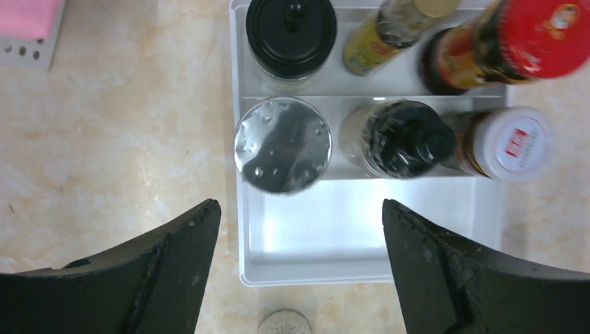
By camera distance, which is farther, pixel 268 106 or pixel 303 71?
pixel 303 71

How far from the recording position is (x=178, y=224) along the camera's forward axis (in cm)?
10.5

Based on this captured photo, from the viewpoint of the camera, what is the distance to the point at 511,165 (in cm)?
23.7

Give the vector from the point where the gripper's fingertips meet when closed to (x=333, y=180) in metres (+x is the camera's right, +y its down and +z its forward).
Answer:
(0.037, -0.004, 0.181)

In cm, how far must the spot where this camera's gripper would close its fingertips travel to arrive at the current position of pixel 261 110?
5.6

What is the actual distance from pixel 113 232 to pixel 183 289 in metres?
0.278

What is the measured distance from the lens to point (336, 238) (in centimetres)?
33.9

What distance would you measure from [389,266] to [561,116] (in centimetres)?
26.1

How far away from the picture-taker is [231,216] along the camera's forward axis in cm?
33.1

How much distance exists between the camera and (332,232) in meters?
0.338

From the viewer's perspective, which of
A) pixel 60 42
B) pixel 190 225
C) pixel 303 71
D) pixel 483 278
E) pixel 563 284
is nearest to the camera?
pixel 563 284

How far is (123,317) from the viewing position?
6.8cm

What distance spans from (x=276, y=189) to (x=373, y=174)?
0.380 ft

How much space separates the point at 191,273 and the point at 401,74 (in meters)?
0.290

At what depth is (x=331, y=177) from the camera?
32.9cm

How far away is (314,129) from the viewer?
0.553 feet

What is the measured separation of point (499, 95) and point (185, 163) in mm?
337

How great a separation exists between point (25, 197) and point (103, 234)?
0.086 meters

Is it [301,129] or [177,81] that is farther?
[177,81]

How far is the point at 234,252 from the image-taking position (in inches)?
13.25

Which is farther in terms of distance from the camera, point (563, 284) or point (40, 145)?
point (40, 145)

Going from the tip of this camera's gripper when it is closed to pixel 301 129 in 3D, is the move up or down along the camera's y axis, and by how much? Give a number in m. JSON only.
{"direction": "up", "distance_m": 0.040}

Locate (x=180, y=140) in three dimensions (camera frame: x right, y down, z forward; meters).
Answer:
(-0.126, -0.028, 0.316)

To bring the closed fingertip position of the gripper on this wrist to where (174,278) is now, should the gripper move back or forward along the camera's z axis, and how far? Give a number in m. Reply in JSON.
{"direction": "back", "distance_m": 0.054}

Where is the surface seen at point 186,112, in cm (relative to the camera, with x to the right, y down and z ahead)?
(-11.9, -5.7, 31.3)

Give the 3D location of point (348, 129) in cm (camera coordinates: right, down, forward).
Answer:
(4.6, -3.5, 28.1)

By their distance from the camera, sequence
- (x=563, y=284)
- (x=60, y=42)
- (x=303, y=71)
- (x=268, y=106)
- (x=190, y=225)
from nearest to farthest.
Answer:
1. (x=563, y=284)
2. (x=190, y=225)
3. (x=268, y=106)
4. (x=303, y=71)
5. (x=60, y=42)
